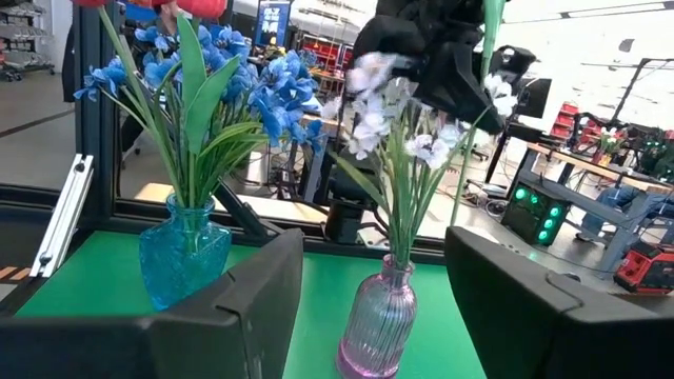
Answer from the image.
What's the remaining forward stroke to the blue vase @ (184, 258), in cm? 18.5
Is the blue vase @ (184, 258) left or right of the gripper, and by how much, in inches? left by 6.2
